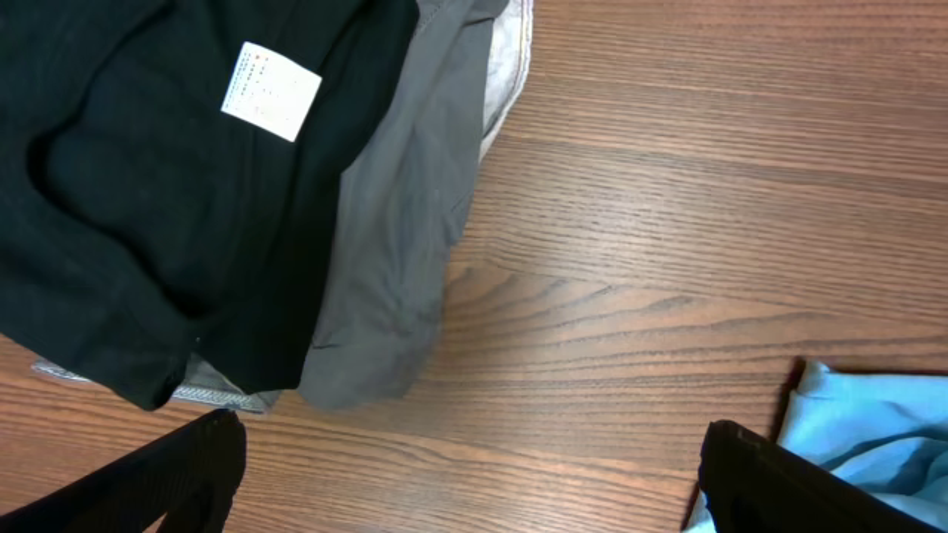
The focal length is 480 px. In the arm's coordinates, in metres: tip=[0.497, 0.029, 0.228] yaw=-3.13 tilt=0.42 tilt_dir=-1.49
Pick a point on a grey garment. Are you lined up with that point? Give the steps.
Grey garment: at (409, 178)
Going straight down, the gripper lands at: (484, 304)
Error right in the image ~ -0.036 m
Error up in the image ~ 0.071 m
Image right, in the arm's axes = (cos(yaw), sin(yaw)) = (cos(-3.13), sin(-3.13)) = (-1.000, -0.012)
Image up, in the arm's axes = (-sin(yaw), cos(yaw)) = (0.012, -1.000)
Move = error right * image right + error up * image up = -0.036 * (-1.000, -0.012) + 0.071 * (0.012, -1.000) = (0.037, -0.071) m
Goal = tip + move = (0.497, 0.029) + (0.037, -0.071) = (0.534, -0.042) m
Distance to move = sqrt(0.037**2 + (-0.071)**2) = 0.080 m
Lined up (within 0.02 m)? 0.080 >= 0.02, so no
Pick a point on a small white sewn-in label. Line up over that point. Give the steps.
Small white sewn-in label: at (271, 91)
Going straight down, the gripper lands at: (484, 304)
Error right in the image ~ -0.076 m
Error up in the image ~ 0.094 m
Image right, in the arm's axes = (cos(yaw), sin(yaw)) = (cos(-3.13), sin(-3.13)) = (-1.000, -0.012)
Image up, in the arm's axes = (-sin(yaw), cos(yaw)) = (0.012, -1.000)
Move = error right * image right + error up * image up = -0.076 * (-1.000, -0.012) + 0.094 * (0.012, -1.000) = (0.077, -0.093) m
Goal = tip + move = (0.497, 0.029) + (0.077, -0.093) = (0.574, -0.064) m
Distance to move = sqrt(0.077**2 + (-0.093)**2) = 0.121 m
Lined up already (within 0.02 m)? 0.121 >= 0.02, so no
